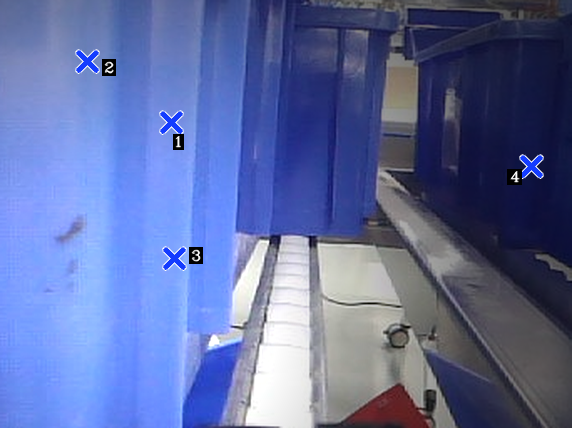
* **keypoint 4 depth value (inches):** 23.9
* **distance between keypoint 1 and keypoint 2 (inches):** 1.6
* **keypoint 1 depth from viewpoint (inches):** 8.3
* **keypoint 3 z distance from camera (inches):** 8.5
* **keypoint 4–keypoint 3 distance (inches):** 17.5
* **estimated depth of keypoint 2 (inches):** 6.7
